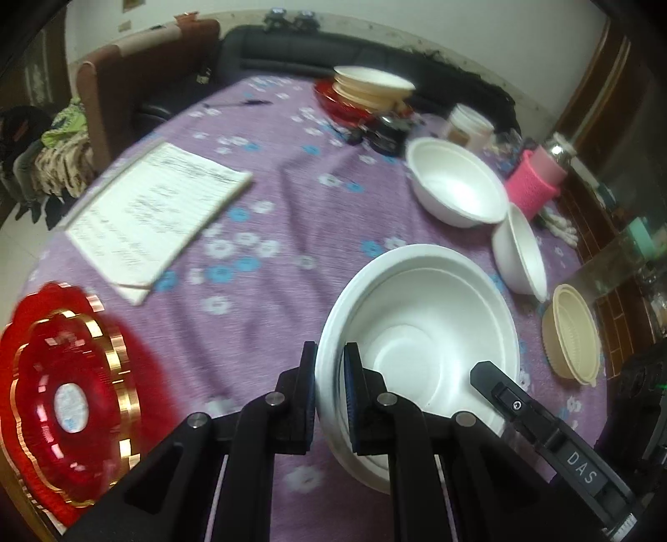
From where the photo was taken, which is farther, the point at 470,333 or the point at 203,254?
the point at 203,254

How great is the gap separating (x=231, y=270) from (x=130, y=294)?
3.82 inches

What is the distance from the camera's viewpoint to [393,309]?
0.470 ft

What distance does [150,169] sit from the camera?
241mm

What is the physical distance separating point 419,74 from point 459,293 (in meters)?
1.405

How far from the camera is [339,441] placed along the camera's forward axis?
8.8 centimetres

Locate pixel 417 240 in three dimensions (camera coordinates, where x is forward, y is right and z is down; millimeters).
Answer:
(271, 97, -46)

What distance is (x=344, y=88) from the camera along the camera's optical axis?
0.359 m

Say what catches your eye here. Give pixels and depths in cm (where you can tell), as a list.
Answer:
- pink-sleeved bottle (538,179): 27.5 cm
- red plate (337,107): 36.3 cm
- large white bowl (421,329): 15.4 cm
- purple flowered tablecloth (267,195): 26.2 cm
- beige bowl (572,334)
- white jar (469,122): 33.0 cm

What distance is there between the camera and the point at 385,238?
0.870 feet

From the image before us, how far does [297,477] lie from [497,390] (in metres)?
0.142

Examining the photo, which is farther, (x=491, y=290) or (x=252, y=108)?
(x=252, y=108)

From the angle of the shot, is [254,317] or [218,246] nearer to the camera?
[254,317]

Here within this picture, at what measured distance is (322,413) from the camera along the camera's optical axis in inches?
3.66

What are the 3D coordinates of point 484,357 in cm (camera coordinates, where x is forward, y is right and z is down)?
(14.0, 10.0, 4.9)

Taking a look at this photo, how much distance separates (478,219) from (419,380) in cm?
18.8

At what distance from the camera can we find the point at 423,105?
3.481 ft

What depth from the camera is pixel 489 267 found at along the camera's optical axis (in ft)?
0.903
